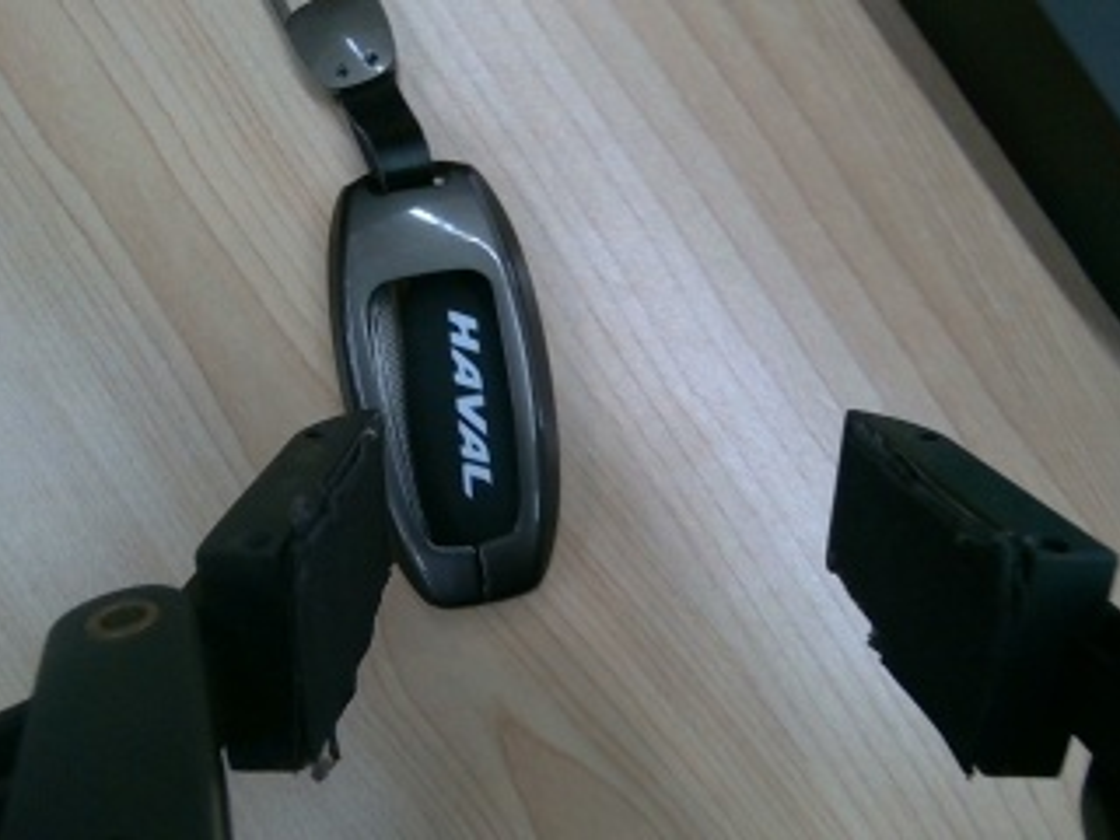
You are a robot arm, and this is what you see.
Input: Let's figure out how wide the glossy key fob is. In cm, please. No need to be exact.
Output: 4
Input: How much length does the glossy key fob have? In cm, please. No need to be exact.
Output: 8
